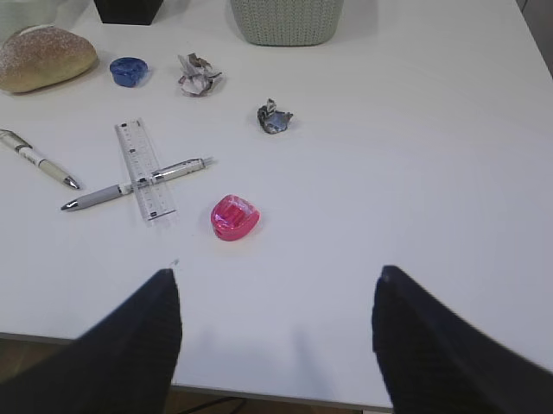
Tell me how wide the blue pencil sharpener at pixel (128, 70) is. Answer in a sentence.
To grasp the blue pencil sharpener at pixel (128, 70), the gripper must open about 4.1 cm.

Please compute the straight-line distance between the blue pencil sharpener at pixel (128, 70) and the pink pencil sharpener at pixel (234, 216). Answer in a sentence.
A straight line from the blue pencil sharpener at pixel (128, 70) to the pink pencil sharpener at pixel (234, 216) would be 25.9 cm long.

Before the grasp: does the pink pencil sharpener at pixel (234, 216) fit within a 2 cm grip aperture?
no

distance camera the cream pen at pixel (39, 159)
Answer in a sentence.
The photo places the cream pen at pixel (39, 159) at a depth of 43.4 cm.

